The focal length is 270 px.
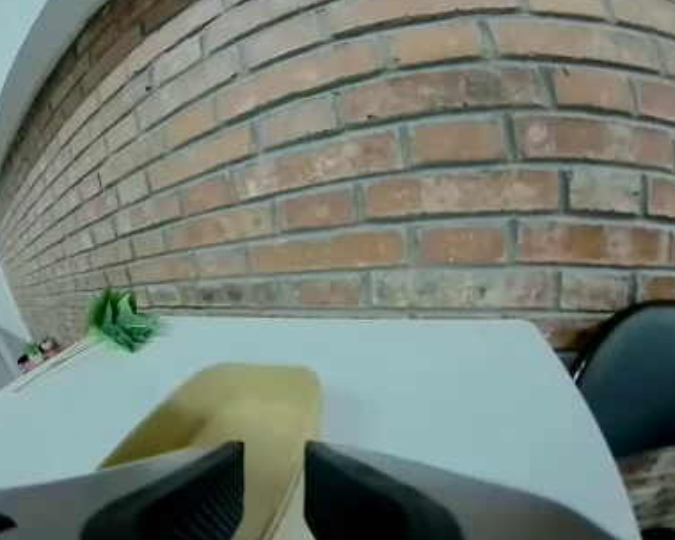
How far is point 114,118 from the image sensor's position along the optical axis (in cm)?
38.9

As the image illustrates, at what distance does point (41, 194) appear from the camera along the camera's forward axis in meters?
0.532

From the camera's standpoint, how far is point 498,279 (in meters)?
0.321

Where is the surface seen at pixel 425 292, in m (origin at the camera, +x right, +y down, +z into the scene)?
(0.114, 0.027, 0.349)

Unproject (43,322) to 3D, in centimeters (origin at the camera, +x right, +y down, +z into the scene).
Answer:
(-146.7, 21.6, 82.4)

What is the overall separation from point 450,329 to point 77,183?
33.28 inches

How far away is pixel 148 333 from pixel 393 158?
46.4 centimetres

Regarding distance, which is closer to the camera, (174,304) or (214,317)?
(214,317)

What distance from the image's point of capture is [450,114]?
0.939 ft

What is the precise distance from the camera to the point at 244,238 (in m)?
0.395

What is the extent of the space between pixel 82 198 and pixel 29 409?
0.527 meters

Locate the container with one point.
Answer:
(230,411)

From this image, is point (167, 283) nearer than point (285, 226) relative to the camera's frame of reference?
No

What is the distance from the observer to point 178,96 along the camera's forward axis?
350mm

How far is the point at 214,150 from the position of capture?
36.4 cm

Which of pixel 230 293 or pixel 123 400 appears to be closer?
pixel 123 400

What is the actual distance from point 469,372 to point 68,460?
41.0cm

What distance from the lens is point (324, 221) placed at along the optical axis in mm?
357
